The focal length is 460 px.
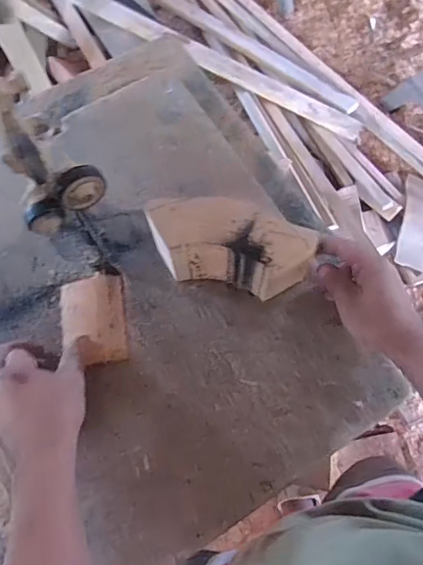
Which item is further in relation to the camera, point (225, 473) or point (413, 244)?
point (413, 244)

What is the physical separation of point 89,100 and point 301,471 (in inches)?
22.13

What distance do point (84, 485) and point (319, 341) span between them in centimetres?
29.8

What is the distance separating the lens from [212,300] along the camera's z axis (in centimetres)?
54.8

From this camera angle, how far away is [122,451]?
1.623 ft

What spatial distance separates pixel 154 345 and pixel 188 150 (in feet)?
0.898

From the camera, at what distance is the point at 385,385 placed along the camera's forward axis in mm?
517

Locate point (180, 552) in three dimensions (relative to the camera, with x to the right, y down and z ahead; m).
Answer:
(-0.030, 0.267, 0.461)

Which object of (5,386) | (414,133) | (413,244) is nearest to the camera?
(5,386)

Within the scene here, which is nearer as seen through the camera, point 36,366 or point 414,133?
point 36,366

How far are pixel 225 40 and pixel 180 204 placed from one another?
138.2 cm

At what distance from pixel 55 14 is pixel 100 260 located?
60.48 inches

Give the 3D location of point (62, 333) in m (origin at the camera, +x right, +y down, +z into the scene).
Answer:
(-0.174, 0.059, 0.542)

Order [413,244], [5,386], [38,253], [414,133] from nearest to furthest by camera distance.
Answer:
[5,386]
[38,253]
[413,244]
[414,133]

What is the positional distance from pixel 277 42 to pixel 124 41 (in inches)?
21.08

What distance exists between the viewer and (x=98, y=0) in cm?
153.2

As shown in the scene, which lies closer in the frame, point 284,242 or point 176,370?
point 284,242

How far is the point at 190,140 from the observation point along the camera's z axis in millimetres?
630

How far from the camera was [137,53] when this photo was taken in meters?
0.693

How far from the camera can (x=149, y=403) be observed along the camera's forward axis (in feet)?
1.674

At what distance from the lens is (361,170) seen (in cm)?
139.5

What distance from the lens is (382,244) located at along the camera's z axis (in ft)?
4.374

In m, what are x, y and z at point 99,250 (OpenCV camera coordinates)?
(-0.140, -0.039, 0.573)
